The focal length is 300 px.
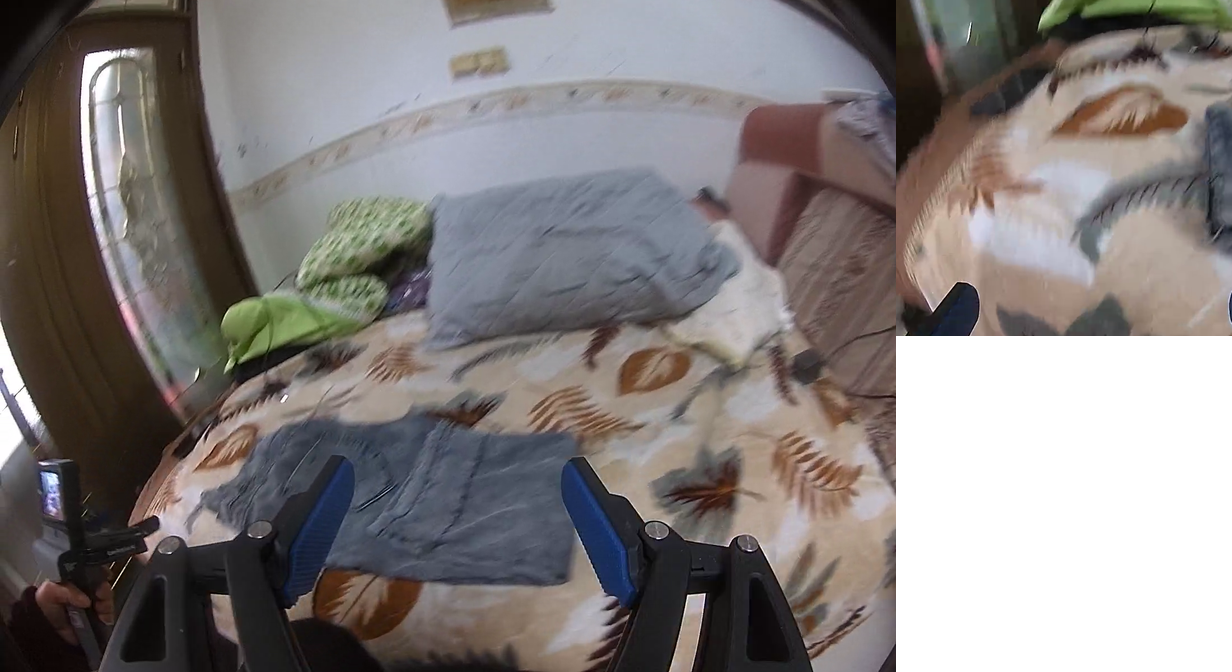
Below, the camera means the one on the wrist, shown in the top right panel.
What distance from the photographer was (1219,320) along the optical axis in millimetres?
167

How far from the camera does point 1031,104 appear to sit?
38.2cm

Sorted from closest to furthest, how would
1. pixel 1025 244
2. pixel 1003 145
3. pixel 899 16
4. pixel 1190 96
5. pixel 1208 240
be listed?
pixel 1208 240, pixel 1025 244, pixel 1003 145, pixel 1190 96, pixel 899 16

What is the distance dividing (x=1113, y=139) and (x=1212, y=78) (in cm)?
23.9

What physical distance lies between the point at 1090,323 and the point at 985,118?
0.289 metres

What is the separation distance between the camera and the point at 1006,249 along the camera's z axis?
0.773 ft

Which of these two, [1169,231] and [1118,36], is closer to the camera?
[1169,231]

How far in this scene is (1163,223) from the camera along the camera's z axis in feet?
0.738

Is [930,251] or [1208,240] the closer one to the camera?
[1208,240]

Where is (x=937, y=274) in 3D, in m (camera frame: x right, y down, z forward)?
(-0.121, 0.095, 0.246)

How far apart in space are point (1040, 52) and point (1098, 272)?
434 mm

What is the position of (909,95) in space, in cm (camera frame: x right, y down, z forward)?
(-38.9, -18.9, 65.8)

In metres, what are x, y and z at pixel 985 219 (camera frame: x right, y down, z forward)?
(-0.071, 0.045, 0.259)

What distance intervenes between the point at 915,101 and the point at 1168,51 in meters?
0.596

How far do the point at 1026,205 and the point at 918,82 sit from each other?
59.6 centimetres

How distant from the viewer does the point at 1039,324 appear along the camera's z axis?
0.659 ft

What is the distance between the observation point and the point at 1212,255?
0.198 m

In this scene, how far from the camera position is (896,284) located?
0.293 meters

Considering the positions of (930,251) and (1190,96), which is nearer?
(930,251)

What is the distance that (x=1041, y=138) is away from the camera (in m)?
0.323

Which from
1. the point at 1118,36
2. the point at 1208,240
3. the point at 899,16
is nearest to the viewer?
the point at 1208,240

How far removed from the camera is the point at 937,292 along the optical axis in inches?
9.59

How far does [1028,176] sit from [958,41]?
671 mm
